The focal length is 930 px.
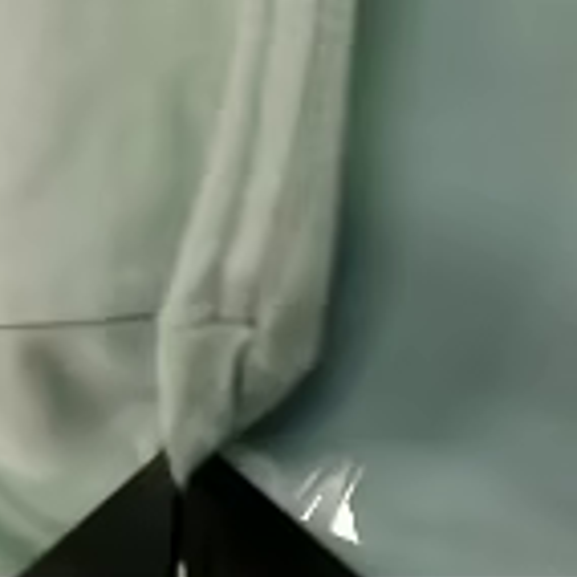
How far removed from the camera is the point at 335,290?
15.4 centimetres

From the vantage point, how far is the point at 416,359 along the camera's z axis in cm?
15.3

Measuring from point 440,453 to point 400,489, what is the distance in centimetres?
1.2

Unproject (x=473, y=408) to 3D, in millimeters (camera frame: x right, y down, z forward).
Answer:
(29, 19, 152)

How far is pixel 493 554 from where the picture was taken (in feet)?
0.53

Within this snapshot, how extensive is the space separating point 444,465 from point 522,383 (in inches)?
0.88

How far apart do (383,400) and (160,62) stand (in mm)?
68

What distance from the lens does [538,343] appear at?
142 millimetres

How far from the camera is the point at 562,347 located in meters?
0.14

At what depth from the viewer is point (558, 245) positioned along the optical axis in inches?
5.27

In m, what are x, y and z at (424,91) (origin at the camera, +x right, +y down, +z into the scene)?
(0.019, -0.027, 0.133)

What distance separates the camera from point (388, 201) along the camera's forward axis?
14.3cm

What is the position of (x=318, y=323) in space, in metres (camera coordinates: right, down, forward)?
(0.005, 0.006, 0.157)

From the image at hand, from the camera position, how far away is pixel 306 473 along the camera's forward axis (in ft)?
0.57

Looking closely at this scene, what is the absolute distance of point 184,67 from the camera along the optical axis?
0.15m

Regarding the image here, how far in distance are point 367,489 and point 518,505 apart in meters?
0.03

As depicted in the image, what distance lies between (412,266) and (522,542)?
0.05 m
